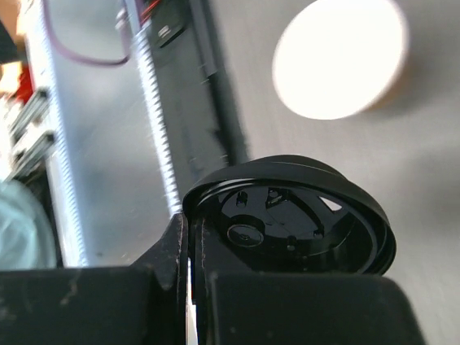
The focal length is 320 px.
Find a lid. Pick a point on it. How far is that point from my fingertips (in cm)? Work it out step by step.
Where the fingertips would meet: pixel (194, 224), depth: about 14.9 cm
Lid: pixel (289, 214), depth: about 14.9 cm
Ahead = object depth - fingertip depth = 14.9 - 14.9 = 0.0 cm
Right of the fingertips: about 4.4 cm
Down from the fingertips: about -0.5 cm
Total distance = sqrt(ahead^2 + right^2 + down^2) = sqrt(0.0^2 + 4.4^2 + (-0.5)^2) = 4.4 cm
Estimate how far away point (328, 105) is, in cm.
23.4
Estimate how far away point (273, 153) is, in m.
0.373
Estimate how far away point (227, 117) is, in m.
0.426
